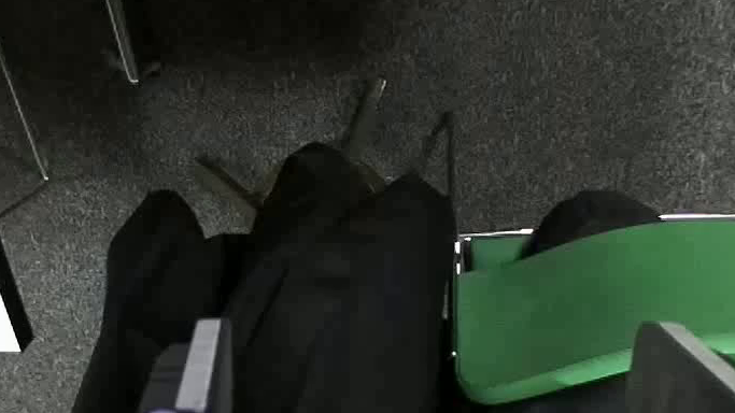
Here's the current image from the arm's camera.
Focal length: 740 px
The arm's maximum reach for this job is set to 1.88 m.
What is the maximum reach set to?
The maximum reach is set to 1.88 m.
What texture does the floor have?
The floor has a speckled, carpet-like texture in dark grey.
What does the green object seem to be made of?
It seems to be made of smooth plastic.
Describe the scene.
The camera looks down at a dim floor with dark, fabric-like shapes across the lower left and middle. A curved green object with a metal frame is on the right, and grey gripper fingers show at the bottom edge. Thin metal legs or rods are visible at the upper left.
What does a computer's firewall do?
A firewall monitors network traffic and blocks connections that its rules don't allow.
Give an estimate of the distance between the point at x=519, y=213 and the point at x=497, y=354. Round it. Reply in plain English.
Somewhere around 0.7 m.
